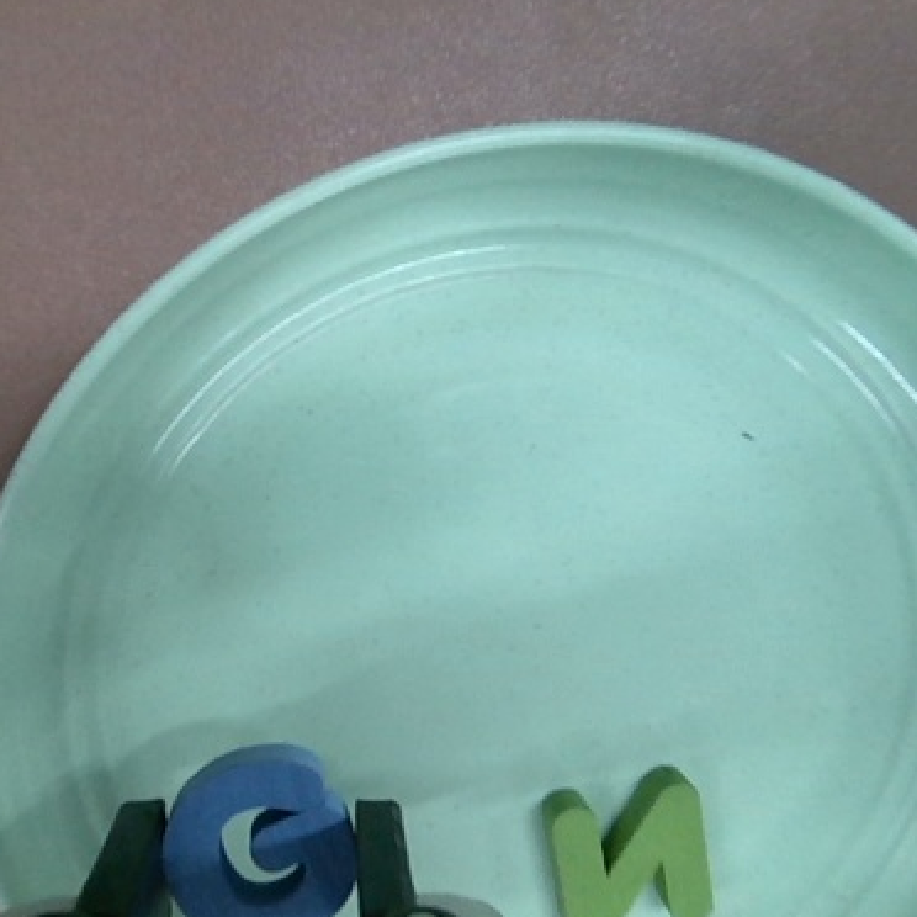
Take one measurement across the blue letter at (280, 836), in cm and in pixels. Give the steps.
True size ≈ 3.0 cm
Endpoints: (175, 896), (340, 802)
Size in pixels = √((340 − 175)² + (896 − 802)²) = 190 px
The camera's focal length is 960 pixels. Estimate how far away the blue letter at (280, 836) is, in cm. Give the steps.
Depth = focal length × true size / size in pixels = 960 × 3.0 / 190 = 15.2 cm
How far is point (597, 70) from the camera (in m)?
0.17
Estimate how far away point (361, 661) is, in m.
0.18
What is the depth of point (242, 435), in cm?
17.1
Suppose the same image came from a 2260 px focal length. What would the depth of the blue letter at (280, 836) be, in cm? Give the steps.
Depth = focal length × true size / size in pixels = 2260 × 3.0 / 190 = 35.7 cm
